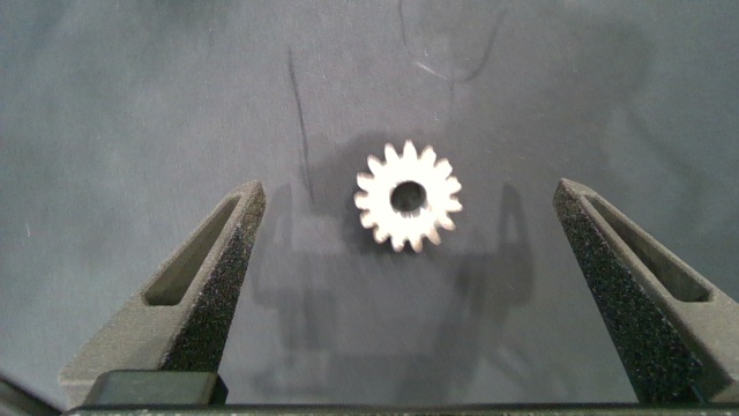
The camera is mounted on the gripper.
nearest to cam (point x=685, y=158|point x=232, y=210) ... Point x=232, y=210.
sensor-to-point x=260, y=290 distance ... 17.8 cm.
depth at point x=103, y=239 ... 17.6 cm.
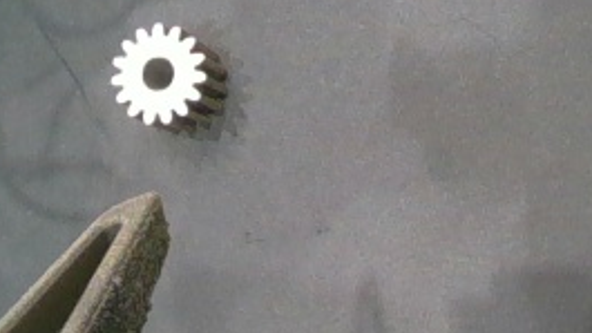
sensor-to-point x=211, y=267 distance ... 32.2 cm.
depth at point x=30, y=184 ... 35.3 cm.
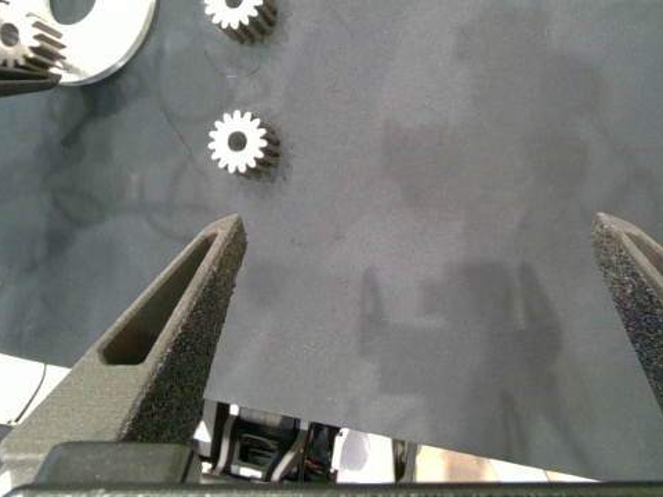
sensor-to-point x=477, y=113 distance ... 28.7 cm.
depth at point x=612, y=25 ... 26.4 cm.
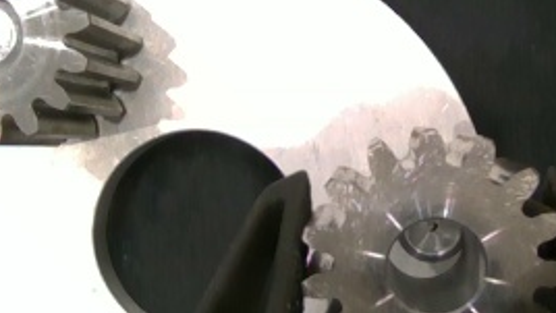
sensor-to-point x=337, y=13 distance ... 15.5 cm.
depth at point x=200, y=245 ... 16.8 cm.
